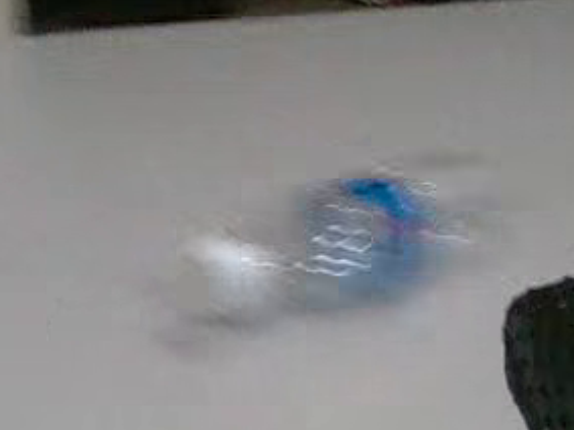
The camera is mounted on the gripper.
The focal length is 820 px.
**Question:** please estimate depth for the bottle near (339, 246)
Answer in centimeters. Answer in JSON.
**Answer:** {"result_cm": 35.0}

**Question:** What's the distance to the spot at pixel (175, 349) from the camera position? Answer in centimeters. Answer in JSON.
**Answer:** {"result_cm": 30.9}

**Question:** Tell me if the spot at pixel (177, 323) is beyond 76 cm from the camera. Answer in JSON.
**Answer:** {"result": false}

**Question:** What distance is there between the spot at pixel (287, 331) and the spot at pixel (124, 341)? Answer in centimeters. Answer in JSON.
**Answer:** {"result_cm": 6.3}

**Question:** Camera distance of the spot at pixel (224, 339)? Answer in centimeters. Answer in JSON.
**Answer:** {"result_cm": 31.5}

